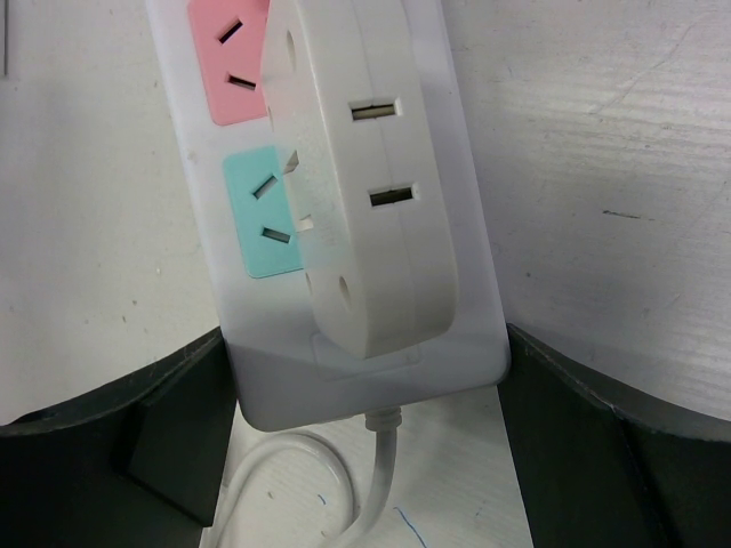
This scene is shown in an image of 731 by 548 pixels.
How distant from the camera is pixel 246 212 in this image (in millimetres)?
119

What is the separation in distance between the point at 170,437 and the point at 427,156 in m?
0.077

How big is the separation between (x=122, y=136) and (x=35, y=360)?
18.3cm

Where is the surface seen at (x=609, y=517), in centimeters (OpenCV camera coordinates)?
(4.1, 4.1, 7.7)

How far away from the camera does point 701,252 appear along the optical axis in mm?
121

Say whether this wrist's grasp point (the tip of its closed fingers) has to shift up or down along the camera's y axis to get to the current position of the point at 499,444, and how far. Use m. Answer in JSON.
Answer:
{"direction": "down", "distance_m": 0.040}

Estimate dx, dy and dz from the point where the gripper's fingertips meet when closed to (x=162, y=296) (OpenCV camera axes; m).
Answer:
(-0.107, -0.010, 0.079)

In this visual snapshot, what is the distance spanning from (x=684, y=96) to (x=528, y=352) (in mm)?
79

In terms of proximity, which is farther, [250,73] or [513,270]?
[513,270]

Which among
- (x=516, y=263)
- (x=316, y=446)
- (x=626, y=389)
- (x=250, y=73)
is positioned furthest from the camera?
(x=316, y=446)

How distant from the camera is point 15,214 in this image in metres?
0.280

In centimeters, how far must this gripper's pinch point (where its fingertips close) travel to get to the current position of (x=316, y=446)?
7.8

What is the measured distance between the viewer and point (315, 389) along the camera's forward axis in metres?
0.122

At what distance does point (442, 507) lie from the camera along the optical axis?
6.86 inches

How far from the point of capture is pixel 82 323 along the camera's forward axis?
26.7 cm

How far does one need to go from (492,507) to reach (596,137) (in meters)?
0.131

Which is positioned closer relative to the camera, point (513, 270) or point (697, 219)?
point (697, 219)

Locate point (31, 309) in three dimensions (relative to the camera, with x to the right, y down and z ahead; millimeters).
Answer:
(-226, 19, 292)

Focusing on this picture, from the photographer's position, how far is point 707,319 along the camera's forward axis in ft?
0.404

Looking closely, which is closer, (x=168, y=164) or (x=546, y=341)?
(x=546, y=341)

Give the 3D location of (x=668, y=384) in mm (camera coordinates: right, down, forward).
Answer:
(86, 30, 131)

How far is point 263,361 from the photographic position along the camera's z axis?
12.2cm

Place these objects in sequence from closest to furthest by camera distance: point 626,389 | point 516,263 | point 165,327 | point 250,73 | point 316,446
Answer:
point 626,389
point 250,73
point 516,263
point 316,446
point 165,327

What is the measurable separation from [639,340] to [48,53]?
0.306m

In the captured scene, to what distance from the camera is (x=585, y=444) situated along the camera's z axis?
85 millimetres

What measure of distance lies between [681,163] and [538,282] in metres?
0.050

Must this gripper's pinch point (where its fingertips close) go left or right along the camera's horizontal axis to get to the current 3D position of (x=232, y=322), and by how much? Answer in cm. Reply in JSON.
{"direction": "left", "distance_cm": 3.7}
